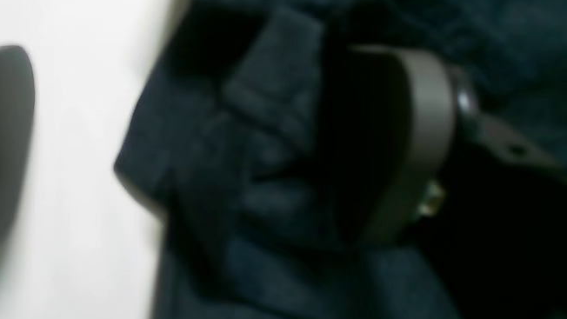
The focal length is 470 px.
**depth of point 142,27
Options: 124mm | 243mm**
124mm

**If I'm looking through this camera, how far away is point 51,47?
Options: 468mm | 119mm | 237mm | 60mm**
119mm

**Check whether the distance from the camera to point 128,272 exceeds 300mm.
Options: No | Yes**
No

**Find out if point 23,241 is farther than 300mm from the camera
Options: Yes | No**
No

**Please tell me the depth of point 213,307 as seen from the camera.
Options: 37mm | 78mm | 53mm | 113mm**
113mm

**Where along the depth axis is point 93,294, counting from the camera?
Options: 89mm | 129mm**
129mm

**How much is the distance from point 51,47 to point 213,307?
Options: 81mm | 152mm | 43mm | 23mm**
81mm

